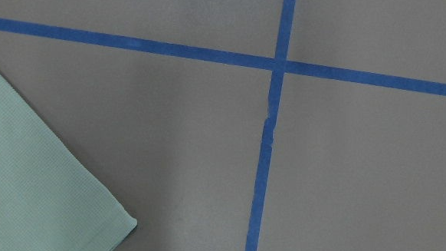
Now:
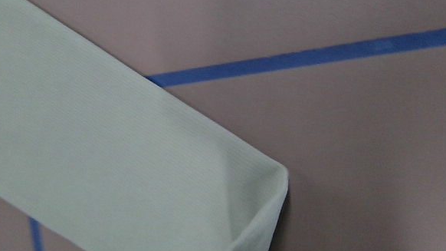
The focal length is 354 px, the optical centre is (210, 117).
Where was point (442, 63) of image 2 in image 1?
[150, 57]
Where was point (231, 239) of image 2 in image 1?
out of view
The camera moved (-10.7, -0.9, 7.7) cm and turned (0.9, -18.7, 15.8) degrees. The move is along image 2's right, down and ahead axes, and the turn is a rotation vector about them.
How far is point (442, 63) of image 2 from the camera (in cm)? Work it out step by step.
Same point in image 1: (150, 57)
Lens distortion: small
Without the rotation = (150, 57) rotated by (-0.9, 18.7, -15.8) degrees = (252, 66)
Disparity in x = 252 − 442 = -190 px
Pixels from centre = 252 − 210 = 42 px
Depth = (focal length × move right − pixels from centre × move ahead) ÷ disparity = (354 × (-10.7) − 42 × 7.7) ÷ (-190) = (-3787.8 − 323.4) ÷ (-190) = -4111.2 ÷ (-190) = 21.6 cm
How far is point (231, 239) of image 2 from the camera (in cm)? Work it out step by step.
Same point in image 1: out of view, so can't triangulate
Estimated depth ≈ 25.6 cm
